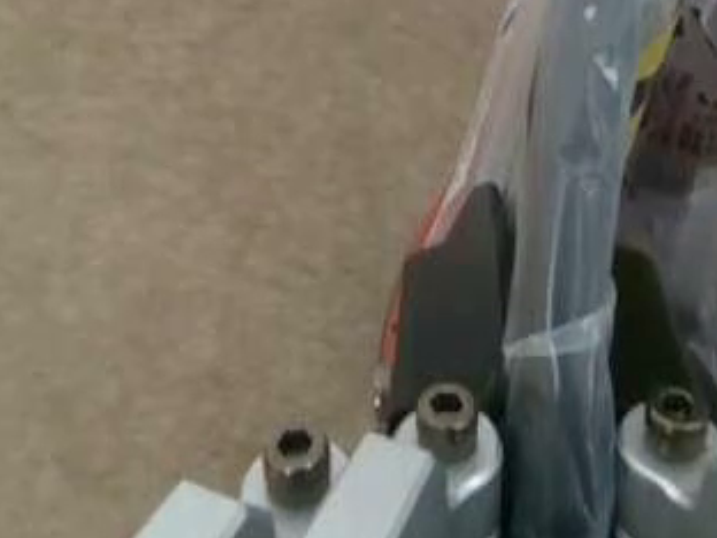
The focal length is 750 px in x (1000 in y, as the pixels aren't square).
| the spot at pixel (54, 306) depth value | 398 mm |
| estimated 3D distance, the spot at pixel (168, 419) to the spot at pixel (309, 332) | 78 mm |
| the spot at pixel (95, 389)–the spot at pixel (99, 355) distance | 13 mm |
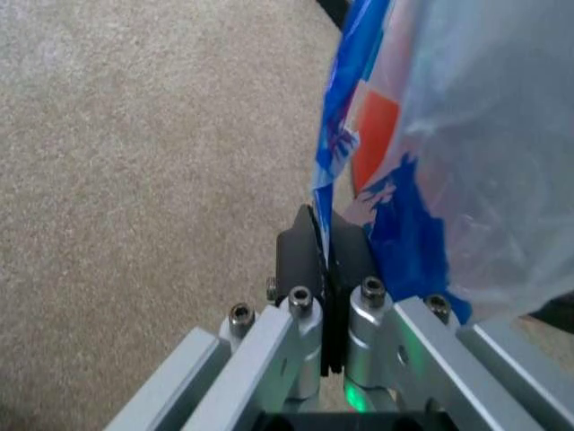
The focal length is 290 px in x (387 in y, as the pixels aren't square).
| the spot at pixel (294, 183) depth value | 415 mm |
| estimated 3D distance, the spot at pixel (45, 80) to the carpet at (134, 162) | 140 mm |
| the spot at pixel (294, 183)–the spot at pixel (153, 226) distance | 189 mm |
